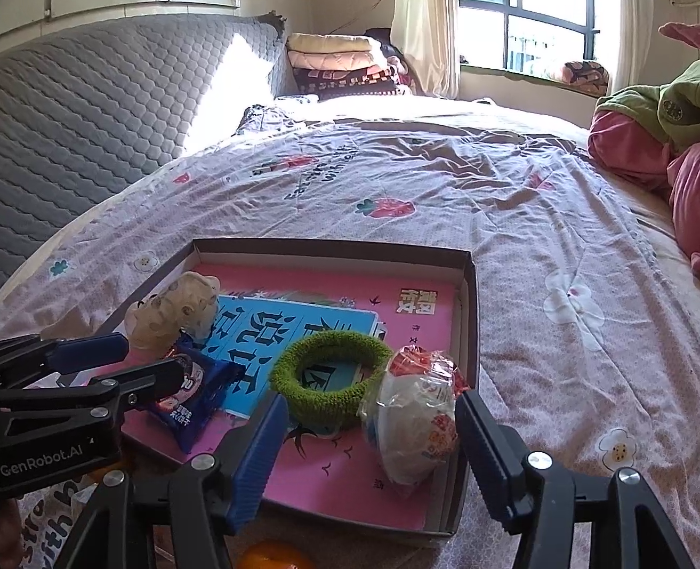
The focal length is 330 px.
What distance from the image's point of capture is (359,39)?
4.795 ft

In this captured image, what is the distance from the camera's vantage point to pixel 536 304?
251 mm

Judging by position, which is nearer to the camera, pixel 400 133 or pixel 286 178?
pixel 286 178

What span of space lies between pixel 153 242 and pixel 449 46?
2.51 metres

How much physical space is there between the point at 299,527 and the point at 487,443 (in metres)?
0.12

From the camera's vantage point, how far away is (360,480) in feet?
0.48

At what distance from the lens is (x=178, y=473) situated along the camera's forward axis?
0.07m

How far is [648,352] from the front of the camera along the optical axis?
0.19 metres

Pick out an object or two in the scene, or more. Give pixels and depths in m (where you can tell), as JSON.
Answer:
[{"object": "ring", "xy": [331, 376]}, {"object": "toy egg", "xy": [417, 412], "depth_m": 0.127}]

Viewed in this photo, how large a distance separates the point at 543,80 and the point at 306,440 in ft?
9.74

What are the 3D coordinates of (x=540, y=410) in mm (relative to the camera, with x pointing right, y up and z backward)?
(120, -78, -171)

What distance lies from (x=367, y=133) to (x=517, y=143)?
36.6cm

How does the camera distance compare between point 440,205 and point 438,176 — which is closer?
point 440,205

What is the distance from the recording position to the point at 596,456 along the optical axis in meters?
0.14

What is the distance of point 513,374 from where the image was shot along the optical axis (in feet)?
0.65

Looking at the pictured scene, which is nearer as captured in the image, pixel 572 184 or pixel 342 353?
pixel 342 353

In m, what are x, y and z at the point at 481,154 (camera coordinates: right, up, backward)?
(0.249, 0.257, -0.565)

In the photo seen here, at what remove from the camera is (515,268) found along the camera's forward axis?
29.6 cm
